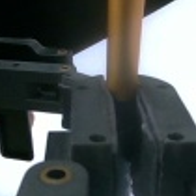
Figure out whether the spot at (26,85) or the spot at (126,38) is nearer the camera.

The spot at (126,38)

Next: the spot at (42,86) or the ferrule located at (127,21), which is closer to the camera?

The ferrule located at (127,21)

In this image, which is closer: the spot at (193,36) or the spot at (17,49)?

The spot at (17,49)

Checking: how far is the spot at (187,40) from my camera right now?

19.5 inches

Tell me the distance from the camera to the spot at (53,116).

17.6 inches

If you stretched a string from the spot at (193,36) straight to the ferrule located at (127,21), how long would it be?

17.3 inches

